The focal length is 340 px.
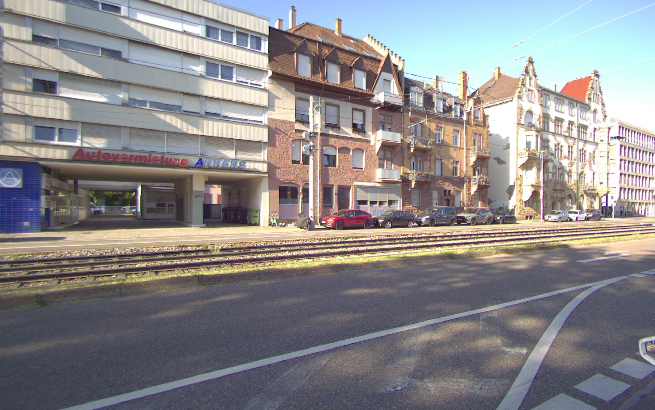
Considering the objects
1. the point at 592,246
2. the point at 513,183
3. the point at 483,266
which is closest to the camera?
the point at 483,266

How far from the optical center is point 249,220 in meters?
27.2

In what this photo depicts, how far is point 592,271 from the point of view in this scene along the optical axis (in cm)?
804

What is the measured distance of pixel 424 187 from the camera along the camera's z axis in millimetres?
36723

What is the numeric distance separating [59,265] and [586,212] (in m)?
60.1

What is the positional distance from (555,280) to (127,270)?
33.1ft

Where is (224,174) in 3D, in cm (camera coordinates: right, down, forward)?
(-891, -265, 2827)

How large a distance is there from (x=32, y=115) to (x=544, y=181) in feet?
191

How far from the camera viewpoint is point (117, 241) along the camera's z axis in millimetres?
14719

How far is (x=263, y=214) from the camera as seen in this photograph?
88.9ft

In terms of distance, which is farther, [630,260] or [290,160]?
[290,160]

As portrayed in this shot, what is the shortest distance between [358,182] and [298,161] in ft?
21.1

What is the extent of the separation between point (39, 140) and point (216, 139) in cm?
1018

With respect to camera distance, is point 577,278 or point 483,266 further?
point 483,266

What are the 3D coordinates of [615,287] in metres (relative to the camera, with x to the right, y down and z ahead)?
(5.51, 1.47, 6.48)

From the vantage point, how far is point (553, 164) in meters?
51.8

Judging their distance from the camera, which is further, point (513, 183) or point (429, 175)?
point (513, 183)

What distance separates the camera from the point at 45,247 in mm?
12470

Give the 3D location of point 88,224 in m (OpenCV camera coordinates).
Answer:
(-17.14, 1.17, 23.81)

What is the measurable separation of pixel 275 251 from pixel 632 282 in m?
10.1

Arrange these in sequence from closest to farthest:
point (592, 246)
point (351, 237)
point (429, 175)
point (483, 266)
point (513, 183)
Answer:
point (483, 266), point (592, 246), point (351, 237), point (429, 175), point (513, 183)

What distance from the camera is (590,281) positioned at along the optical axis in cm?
695

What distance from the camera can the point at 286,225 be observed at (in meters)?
26.2
